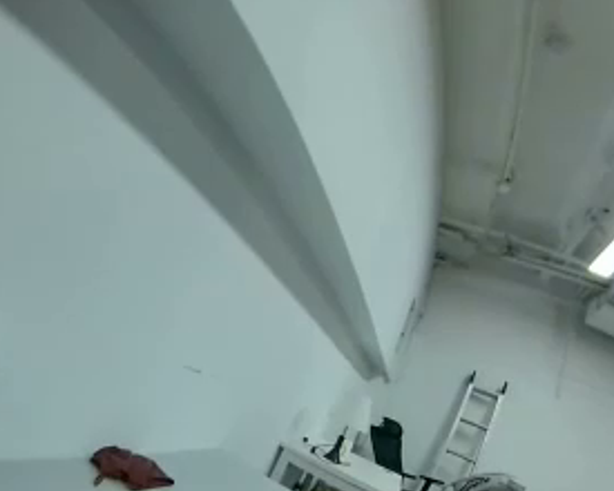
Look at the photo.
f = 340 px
In this photo, of the surface at column 81, row 161 and the surface at column 253, row 260, the one closer to the camera is the surface at column 81, row 161.
As far as I can tell, the surface at column 429, row 210 is 102.1 in from the camera.
Looking at the surface at column 521, row 407 and the surface at column 56, row 326, the one further back is the surface at column 521, row 407.
The distance between the lens and the surface at column 224, row 393 is 33.1 in.
